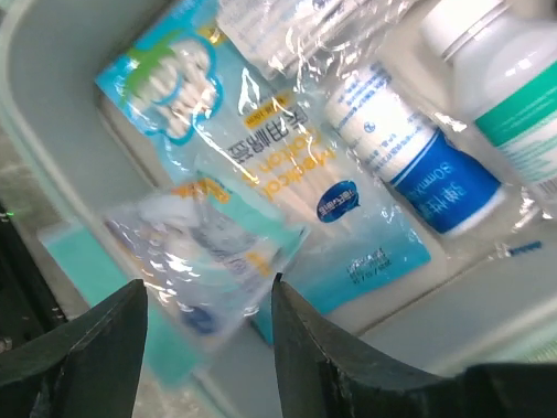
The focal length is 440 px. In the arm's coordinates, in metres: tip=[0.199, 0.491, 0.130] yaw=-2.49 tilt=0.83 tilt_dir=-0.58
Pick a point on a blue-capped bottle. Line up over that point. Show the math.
Blue-capped bottle: pixel (451, 190)
Going straight down, the gripper lands at: (241, 271)
Gap right in the picture ~ 0.082 m
Gap up in the picture ~ 0.035 m
Picture right, in the arm's axes = (cos(yaw), sin(yaw)) = (cos(-2.49), sin(-2.49)) = (-0.795, -0.606)
Picture up, in the arm's axes = (-sin(yaw), cos(yaw)) = (0.606, -0.795)
Move = gap right * picture right + gap up * picture up = 0.082 * (-0.795, -0.606) + 0.035 * (0.606, -0.795) = (-0.044, -0.078) m
New position = tip + move = (0.199, 0.491) + (-0.044, -0.078) = (0.155, 0.413) m
Length of the move = sqrt((-0.044)**2 + (-0.078)**2) = 0.090 m
Lined up to begin with (within 0.02 m)? 0.090 >= 0.02, so no
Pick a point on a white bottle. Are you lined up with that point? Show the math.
White bottle: pixel (507, 60)
Going straight down, the gripper lands at: (241, 271)
Gap right in the picture ~ 0.097 m
Gap up in the picture ~ 0.082 m
Picture right, in the arm's axes = (cos(yaw), sin(yaw)) = (cos(-2.49), sin(-2.49)) = (-0.795, -0.606)
Picture up, in the arm's axes = (-sin(yaw), cos(yaw)) = (0.606, -0.795)
Move = gap right * picture right + gap up * picture up = 0.097 * (-0.795, -0.606) + 0.082 * (0.606, -0.795) = (-0.027, -0.124) m
New position = tip + move = (0.199, 0.491) + (-0.027, -0.124) = (0.172, 0.367) m
Length of the move = sqrt((-0.027)**2 + (-0.124)**2) = 0.127 m
Lined up (within 0.02 m)? 0.127 >= 0.02, so no
